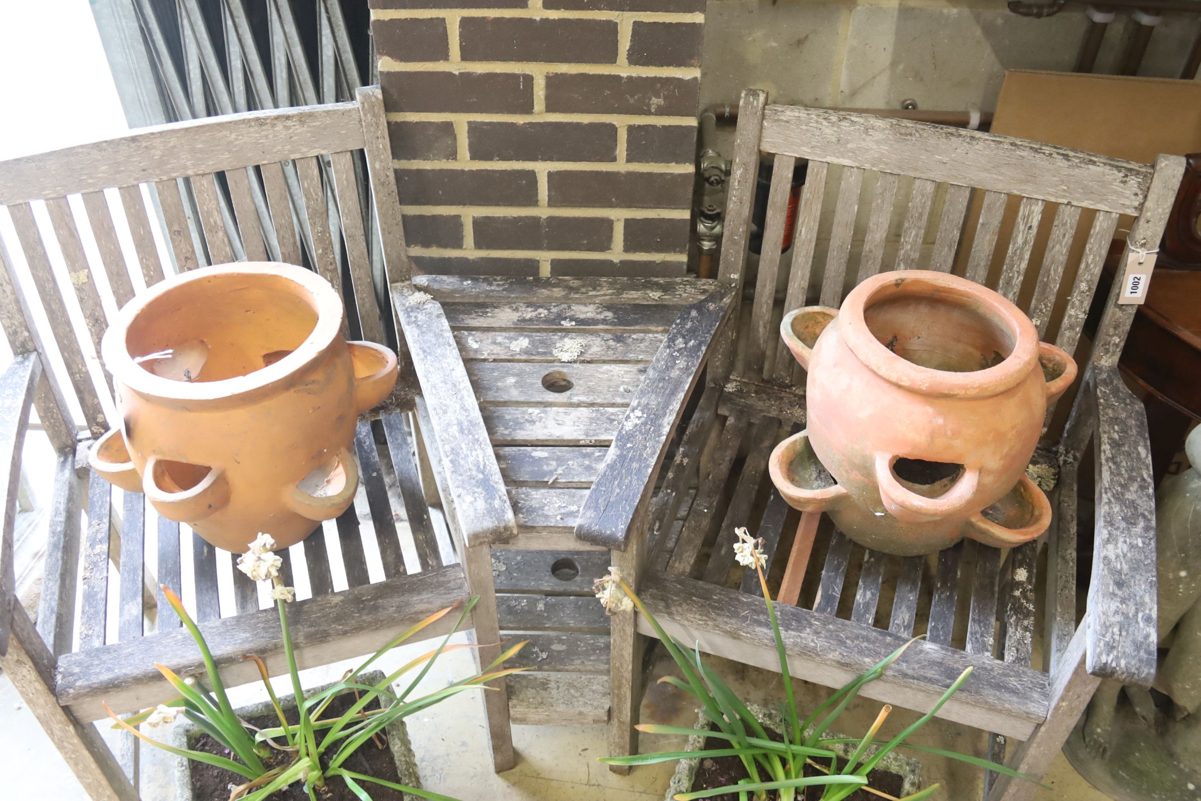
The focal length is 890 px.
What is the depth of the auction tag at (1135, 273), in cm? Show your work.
Endpoints: (1135, 249), (1125, 304)
Real size ≈ 9.7 cm
Size in the image = sqrt((1135 - 1125)^2 + (304 - 249)^2) = 56 px
Distance = focal length * real size / size in the image = 890 * 9.7 / 56 = 154.2 cm
